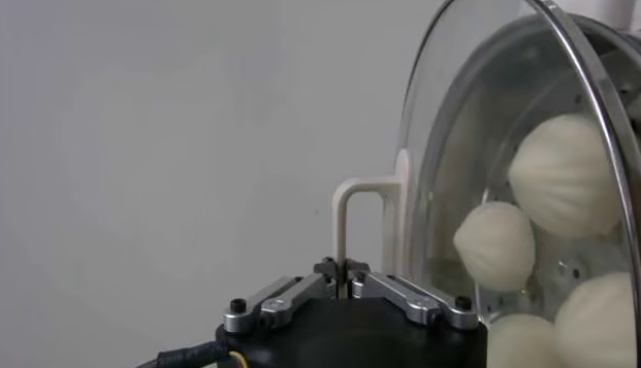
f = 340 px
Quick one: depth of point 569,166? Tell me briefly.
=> I'd say 0.192 meters.
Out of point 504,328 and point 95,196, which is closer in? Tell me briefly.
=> Point 504,328 is nearer.
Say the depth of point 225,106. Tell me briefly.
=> It's roughly 0.558 meters from the lens.
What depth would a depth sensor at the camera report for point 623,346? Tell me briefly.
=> Roughly 0.143 meters from the viewpoint.
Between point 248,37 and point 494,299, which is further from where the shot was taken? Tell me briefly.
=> Point 248,37 is more distant.
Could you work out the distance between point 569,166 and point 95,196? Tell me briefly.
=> It comes to 0.683 meters.
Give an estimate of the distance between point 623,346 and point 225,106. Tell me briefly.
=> Somewhere around 0.541 meters.
